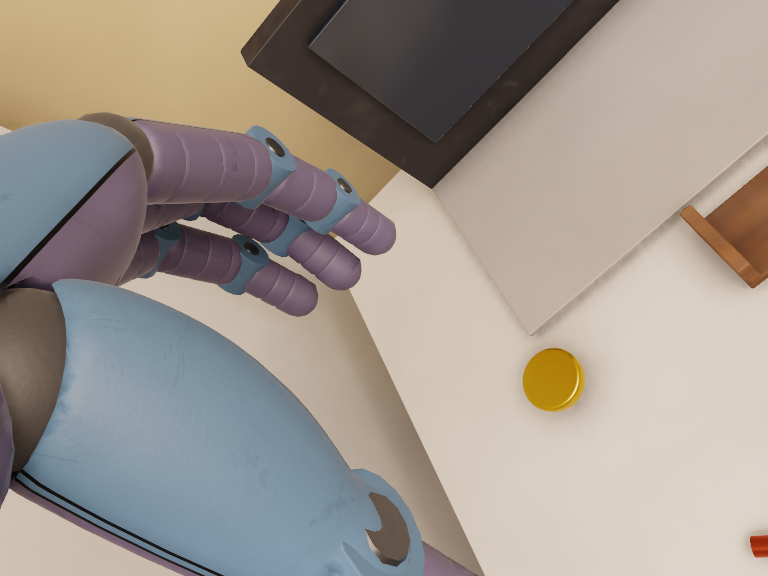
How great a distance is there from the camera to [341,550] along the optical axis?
0.10 m

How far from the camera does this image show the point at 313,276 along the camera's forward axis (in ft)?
3.91

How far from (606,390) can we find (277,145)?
1.749 feet

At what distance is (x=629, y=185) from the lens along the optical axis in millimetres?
680

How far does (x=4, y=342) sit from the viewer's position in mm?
79

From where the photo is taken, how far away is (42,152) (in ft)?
0.34

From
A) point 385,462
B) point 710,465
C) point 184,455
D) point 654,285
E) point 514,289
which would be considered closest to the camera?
point 184,455

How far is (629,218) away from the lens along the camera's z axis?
670 millimetres

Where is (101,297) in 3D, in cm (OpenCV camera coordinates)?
(-3.5, 0.1, 8.6)

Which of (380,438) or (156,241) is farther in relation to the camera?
(380,438)

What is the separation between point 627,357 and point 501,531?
20.4 cm

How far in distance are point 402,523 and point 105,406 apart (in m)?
0.05

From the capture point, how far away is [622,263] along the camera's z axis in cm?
67.3

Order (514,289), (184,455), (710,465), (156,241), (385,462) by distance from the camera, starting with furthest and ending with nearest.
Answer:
(385,462) > (514,289) > (710,465) > (156,241) > (184,455)

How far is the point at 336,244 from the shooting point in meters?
0.23

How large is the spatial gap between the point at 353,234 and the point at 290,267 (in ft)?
3.11

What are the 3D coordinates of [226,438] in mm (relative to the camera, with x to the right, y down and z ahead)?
(-20, 19, 88)

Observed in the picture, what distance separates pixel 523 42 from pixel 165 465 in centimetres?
72.7

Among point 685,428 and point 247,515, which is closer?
point 247,515

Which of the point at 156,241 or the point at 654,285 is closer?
the point at 156,241

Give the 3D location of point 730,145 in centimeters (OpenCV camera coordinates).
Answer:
(30.9, -12.7, 62.7)

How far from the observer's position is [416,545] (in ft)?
0.37

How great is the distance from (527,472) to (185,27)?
75.5 cm
